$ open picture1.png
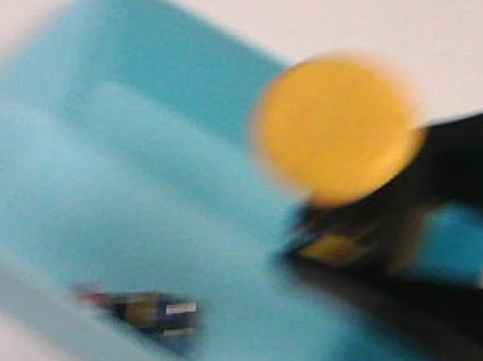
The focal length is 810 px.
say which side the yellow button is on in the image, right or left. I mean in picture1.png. right
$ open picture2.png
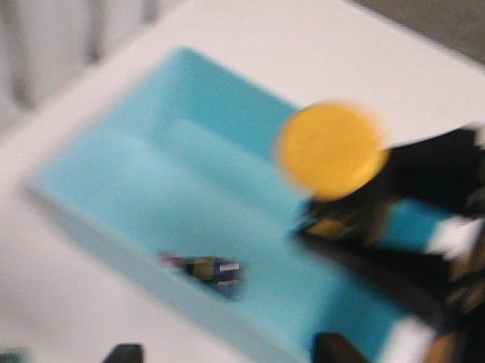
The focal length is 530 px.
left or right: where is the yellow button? right
